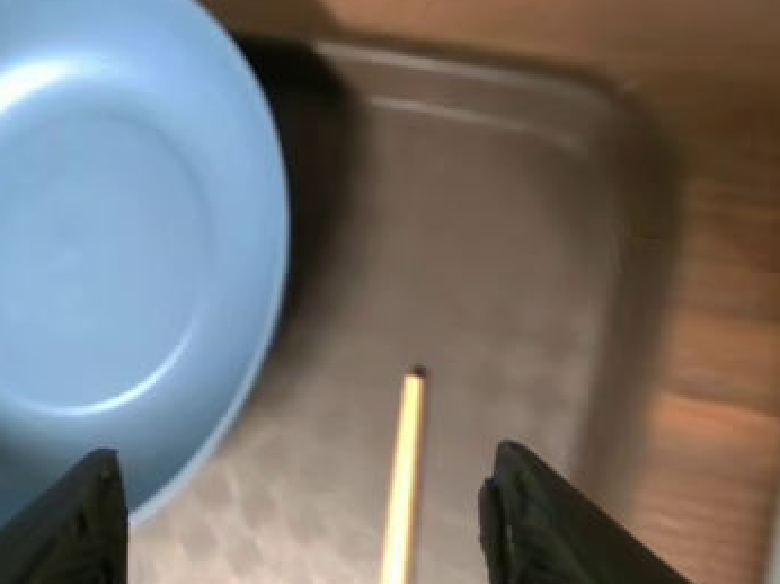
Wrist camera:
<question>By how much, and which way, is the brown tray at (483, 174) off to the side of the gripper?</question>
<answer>Best guess: 61 mm to the right.</answer>
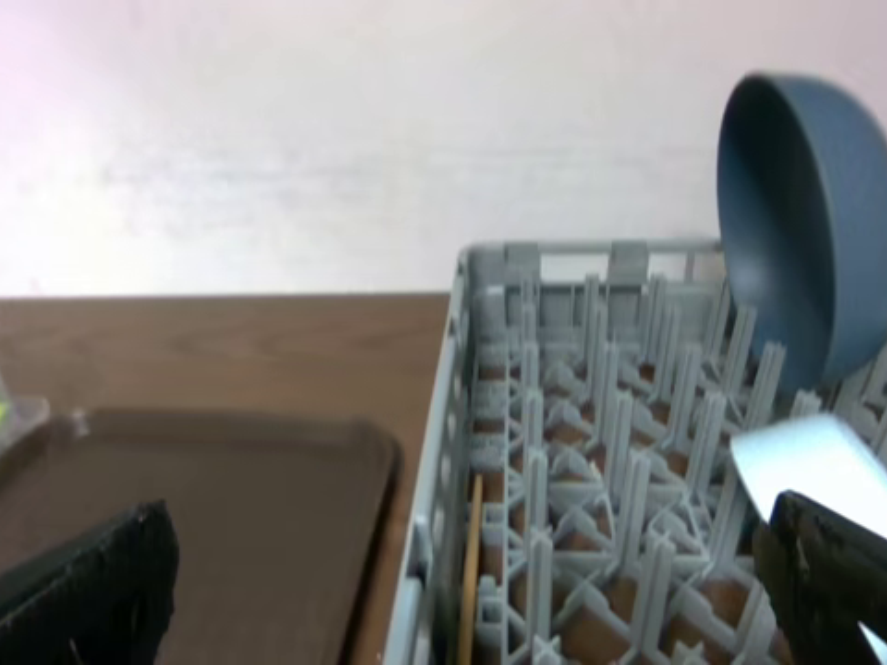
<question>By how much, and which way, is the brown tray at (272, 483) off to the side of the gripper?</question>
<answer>Best guess: 135 mm to the left.</answer>
